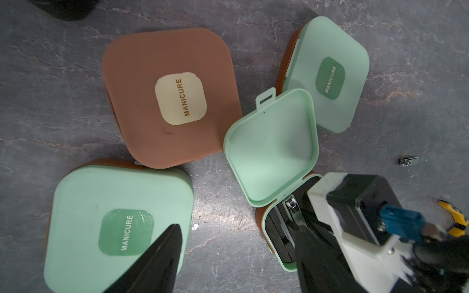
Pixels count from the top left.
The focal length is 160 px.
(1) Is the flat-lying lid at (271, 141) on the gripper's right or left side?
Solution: right
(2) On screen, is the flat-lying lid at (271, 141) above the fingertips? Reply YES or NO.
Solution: YES
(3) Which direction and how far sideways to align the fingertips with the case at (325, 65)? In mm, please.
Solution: right by 102 millimeters
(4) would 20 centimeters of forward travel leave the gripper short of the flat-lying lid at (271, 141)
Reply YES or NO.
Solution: NO
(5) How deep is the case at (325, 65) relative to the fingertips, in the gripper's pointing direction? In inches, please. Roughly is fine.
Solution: about 6 inches
